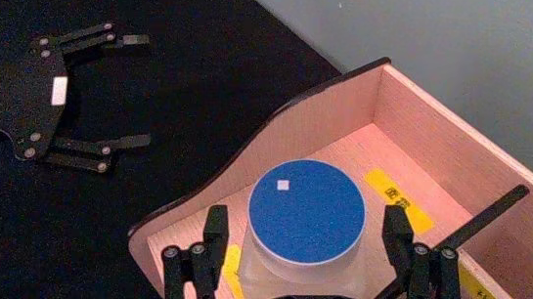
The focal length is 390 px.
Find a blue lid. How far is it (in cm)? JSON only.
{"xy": [306, 207], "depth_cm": 16.8}
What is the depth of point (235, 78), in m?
0.460
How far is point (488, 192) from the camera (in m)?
0.209
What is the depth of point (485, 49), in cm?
29.0
